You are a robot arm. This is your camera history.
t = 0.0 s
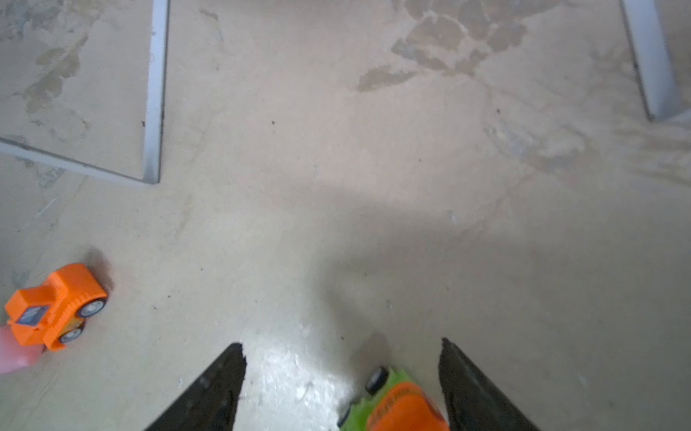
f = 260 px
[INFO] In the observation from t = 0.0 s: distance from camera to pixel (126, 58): 7.4in
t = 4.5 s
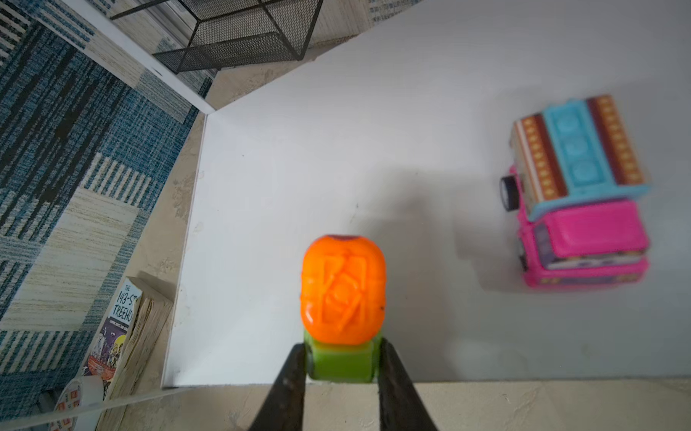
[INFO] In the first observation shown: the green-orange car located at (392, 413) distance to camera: 3.6in
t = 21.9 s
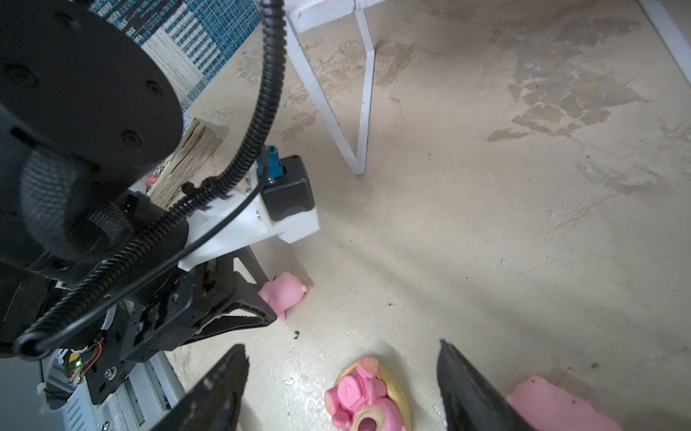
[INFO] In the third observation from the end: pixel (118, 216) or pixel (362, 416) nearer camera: pixel (362, 416)
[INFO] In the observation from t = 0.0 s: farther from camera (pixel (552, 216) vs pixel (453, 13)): pixel (453, 13)
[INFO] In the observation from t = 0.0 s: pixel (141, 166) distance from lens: 6.8in
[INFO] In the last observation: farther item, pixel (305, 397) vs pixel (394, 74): pixel (394, 74)
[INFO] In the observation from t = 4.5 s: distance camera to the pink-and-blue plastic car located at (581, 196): 2.8in
